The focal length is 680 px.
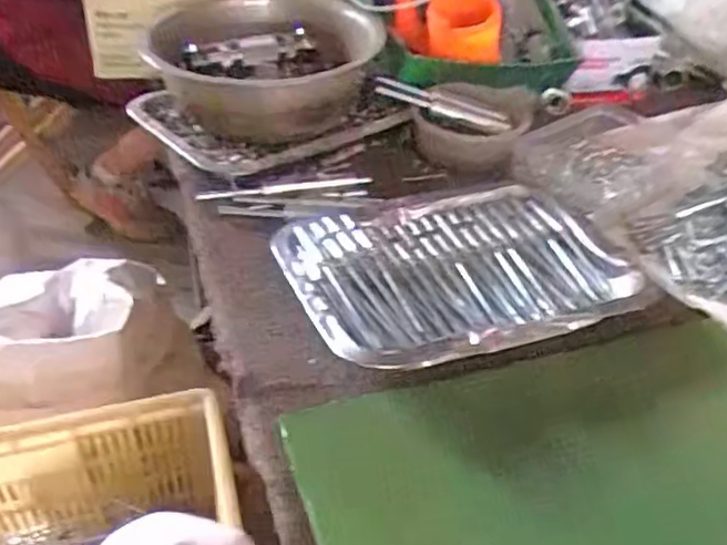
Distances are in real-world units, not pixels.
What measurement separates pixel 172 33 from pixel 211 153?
13.6 cm

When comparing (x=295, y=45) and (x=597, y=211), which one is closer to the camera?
(x=597, y=211)

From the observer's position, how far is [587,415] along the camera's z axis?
452 millimetres

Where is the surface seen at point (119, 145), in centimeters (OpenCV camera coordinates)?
(-49.4, -25.6, 138.3)

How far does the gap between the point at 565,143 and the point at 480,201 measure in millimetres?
137

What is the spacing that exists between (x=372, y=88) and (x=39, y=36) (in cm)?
62.4

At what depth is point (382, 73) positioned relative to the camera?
0.683 m

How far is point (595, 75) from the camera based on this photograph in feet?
2.531

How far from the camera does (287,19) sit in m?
0.730

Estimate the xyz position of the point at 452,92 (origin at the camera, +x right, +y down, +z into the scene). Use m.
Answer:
(0.089, -0.179, 0.681)

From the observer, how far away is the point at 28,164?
4.788 feet

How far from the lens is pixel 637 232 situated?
2.031ft

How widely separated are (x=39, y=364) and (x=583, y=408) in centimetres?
69.4

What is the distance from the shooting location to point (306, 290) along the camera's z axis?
480 millimetres

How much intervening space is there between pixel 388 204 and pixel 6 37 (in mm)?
837

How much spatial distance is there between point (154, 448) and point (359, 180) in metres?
0.478

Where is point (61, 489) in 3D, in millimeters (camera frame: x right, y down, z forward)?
(-380, 273, 861)

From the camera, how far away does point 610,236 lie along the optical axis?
0.616 meters

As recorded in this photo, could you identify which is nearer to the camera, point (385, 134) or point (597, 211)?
point (597, 211)

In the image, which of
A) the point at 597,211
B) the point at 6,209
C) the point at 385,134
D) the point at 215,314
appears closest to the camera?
the point at 215,314

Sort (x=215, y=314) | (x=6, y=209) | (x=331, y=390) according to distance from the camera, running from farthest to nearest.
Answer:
(x=6, y=209), (x=215, y=314), (x=331, y=390)

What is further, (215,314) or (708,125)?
(708,125)

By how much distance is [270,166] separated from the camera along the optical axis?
60.9 cm
